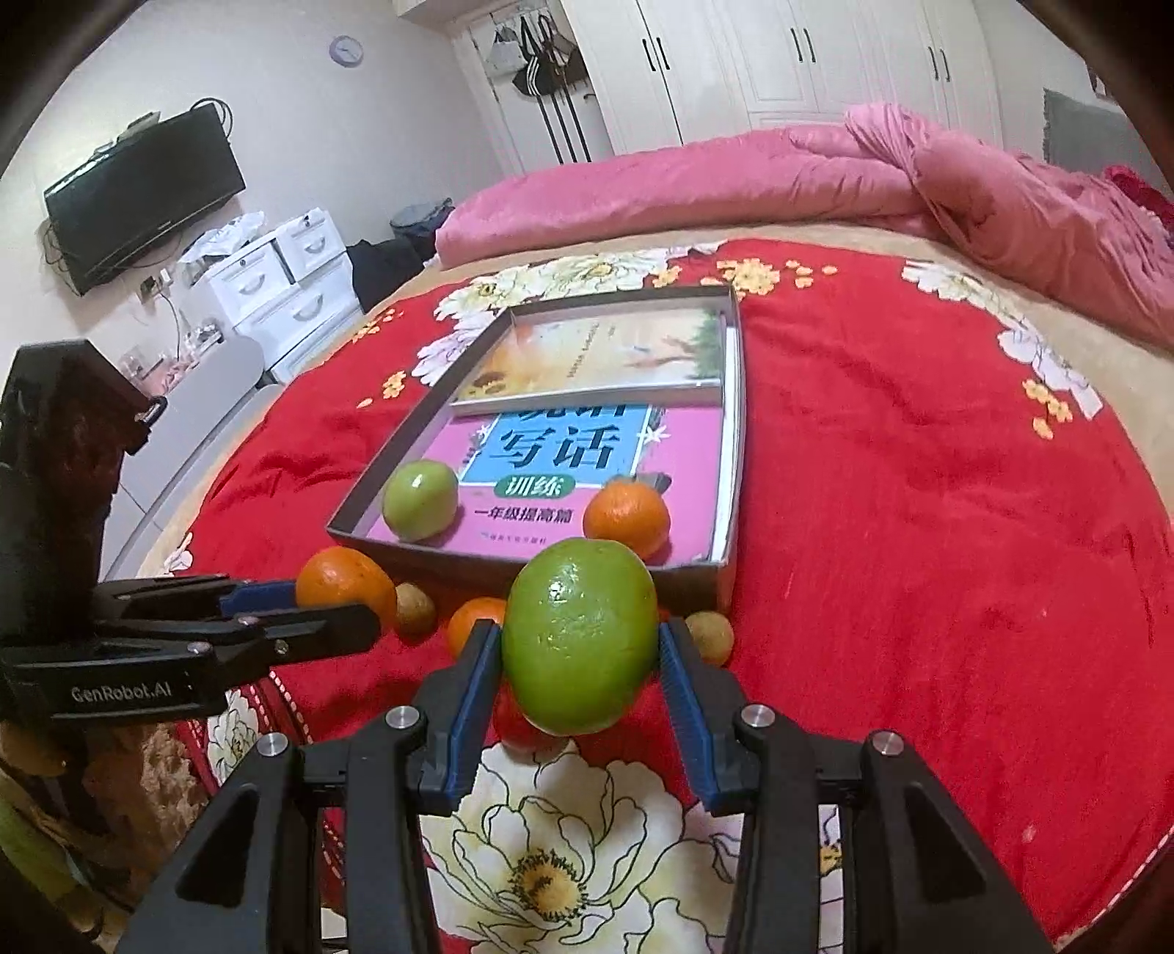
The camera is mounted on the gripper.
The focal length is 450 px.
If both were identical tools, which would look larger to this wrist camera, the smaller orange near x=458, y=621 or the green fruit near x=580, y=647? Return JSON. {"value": "the green fruit"}
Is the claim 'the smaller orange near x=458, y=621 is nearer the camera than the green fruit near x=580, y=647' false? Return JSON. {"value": "yes"}
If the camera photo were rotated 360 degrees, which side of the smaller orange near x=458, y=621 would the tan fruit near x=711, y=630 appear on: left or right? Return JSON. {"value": "right"}
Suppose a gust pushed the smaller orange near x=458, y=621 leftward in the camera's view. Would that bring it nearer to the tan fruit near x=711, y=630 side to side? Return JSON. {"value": "no"}
